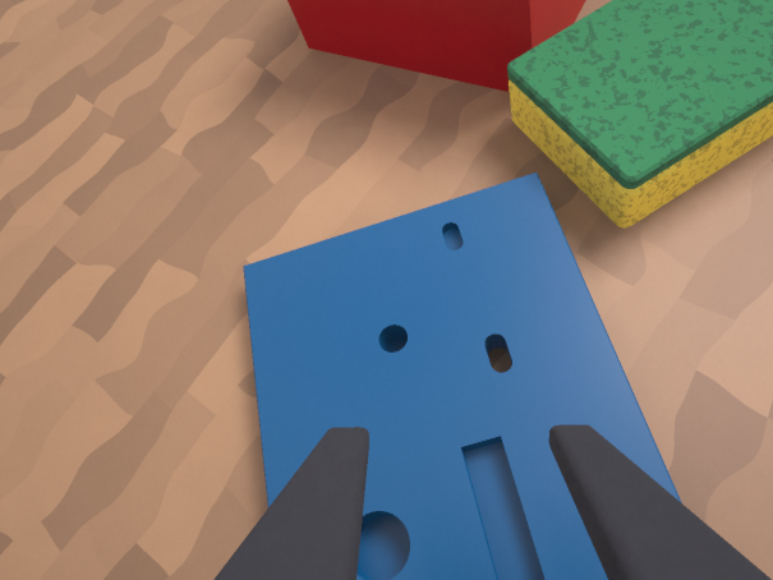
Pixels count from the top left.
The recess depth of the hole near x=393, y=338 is 1.0 cm.
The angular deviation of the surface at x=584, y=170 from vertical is 0°.
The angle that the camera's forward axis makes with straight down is 30°.
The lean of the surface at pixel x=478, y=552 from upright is 90°.
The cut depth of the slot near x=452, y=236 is 0.4 cm.
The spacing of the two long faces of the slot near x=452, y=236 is 0.6 cm.
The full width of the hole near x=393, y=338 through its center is 0.9 cm.
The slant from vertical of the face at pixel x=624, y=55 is 90°.
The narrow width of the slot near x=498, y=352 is 0.6 cm.
